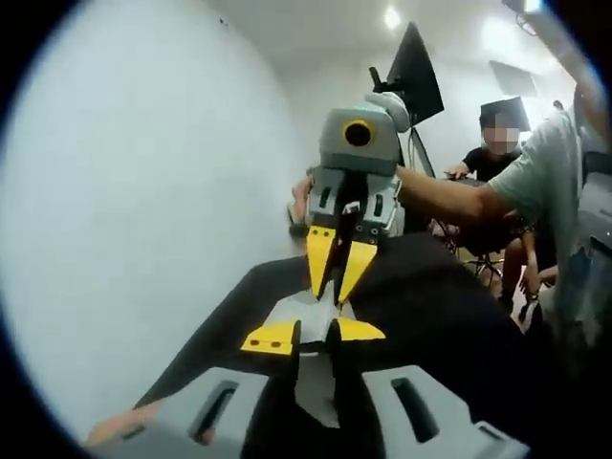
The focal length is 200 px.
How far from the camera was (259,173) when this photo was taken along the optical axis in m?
1.02

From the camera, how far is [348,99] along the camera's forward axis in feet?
6.22

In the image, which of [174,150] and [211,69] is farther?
[211,69]

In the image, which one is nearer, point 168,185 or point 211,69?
point 168,185

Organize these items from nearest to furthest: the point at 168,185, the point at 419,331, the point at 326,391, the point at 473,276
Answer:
1. the point at 326,391
2. the point at 419,331
3. the point at 473,276
4. the point at 168,185

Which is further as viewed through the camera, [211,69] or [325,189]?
[211,69]

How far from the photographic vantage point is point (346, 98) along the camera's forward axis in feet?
6.20

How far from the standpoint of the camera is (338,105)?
1.94 m

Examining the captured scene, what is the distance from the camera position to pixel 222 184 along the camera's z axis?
0.69m

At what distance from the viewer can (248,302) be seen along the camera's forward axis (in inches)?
20.50

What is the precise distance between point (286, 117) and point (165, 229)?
5.722 feet

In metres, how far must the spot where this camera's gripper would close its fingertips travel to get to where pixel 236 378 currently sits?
0.08

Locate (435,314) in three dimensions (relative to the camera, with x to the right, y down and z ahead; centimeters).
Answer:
(22.8, 15.3, 29.1)

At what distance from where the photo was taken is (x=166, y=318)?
1.159 feet

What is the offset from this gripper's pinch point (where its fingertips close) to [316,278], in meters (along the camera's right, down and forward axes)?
(0.008, -0.016, 0.017)

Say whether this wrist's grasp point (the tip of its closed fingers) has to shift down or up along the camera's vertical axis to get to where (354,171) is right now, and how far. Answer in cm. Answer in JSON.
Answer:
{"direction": "up", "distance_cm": 10.8}

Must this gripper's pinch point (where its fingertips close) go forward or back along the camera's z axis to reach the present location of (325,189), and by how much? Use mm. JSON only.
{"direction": "forward", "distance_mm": 60}

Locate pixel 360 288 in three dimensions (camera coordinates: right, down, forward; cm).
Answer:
(12.0, 13.8, 45.5)

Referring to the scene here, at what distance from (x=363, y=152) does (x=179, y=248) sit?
1.642ft

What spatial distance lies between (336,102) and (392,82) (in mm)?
1490

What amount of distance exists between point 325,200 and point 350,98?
2280 mm

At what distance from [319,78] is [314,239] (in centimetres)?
240.7

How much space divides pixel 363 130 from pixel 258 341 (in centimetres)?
16.9

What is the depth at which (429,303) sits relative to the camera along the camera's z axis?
32.3 cm

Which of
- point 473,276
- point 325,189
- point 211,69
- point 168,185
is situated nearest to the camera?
point 325,189

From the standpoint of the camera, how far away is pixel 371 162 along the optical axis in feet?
0.57

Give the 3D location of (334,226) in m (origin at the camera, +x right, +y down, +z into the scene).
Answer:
(0.020, -0.003, 0.166)
